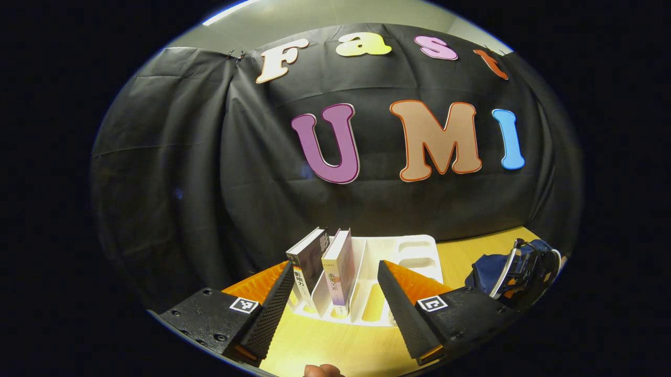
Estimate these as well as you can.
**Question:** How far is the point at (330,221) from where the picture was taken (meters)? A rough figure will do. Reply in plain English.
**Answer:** That's 0.68 m.

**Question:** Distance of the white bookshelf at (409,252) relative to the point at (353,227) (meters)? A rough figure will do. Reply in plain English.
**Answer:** Straight line: 0.31 m.

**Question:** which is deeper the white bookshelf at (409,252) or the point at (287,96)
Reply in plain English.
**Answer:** The point at (287,96) is the farther one.

